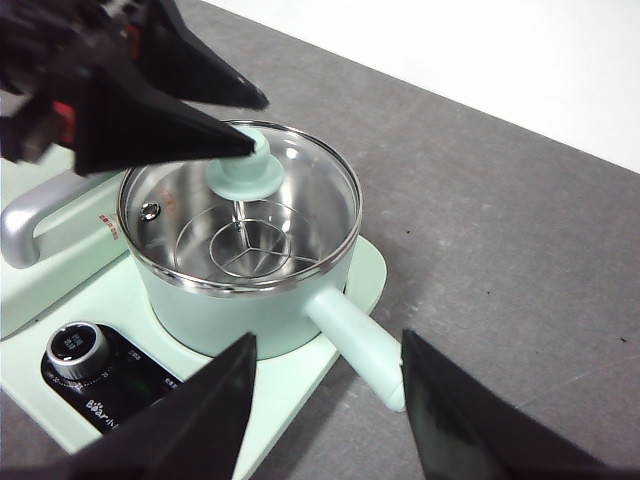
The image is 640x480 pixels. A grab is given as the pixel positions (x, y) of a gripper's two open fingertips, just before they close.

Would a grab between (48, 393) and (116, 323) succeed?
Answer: No

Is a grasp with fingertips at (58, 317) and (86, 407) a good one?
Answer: Yes

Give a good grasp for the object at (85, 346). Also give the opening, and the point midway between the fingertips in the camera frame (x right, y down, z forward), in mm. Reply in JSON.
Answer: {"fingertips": [[79, 318], [87, 396]], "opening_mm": 60, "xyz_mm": [-162, 77, 300]}

